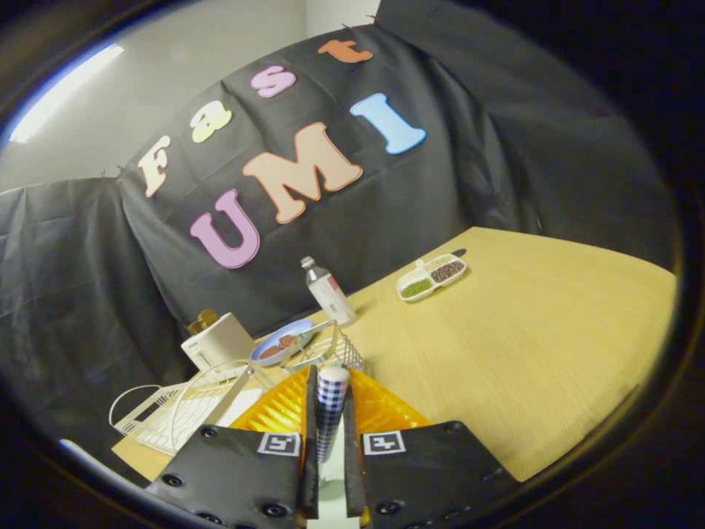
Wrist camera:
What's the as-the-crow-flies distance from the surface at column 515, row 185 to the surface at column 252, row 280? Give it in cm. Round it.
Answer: 110 centimeters
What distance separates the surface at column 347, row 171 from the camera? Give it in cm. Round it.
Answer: 79 centimeters
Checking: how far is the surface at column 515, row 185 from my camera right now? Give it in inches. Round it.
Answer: 26 inches
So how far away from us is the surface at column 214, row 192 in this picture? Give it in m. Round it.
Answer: 0.85 meters
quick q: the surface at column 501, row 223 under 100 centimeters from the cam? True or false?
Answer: True
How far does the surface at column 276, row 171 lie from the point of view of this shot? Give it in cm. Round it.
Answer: 81 centimeters
